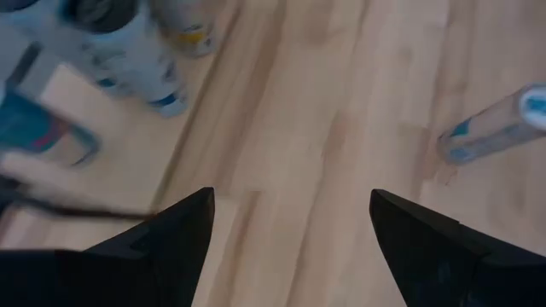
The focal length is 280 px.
Does a push to the right in the image carry the tall blue canned beverage at 508,124 toward or away from the can at 128,49?
A) away from
B) toward
A)
If a crop box centered on the tall blue canned beverage at 508,124 were slid until it was centered on the can at 128,49, would it slide right or left?
A) right
B) left
B)
Which of the can at 128,49 or the tall blue canned beverage at 508,124 survives longer if the picture is cropped upward from its bottom?
A) the tall blue canned beverage
B) the can
B)
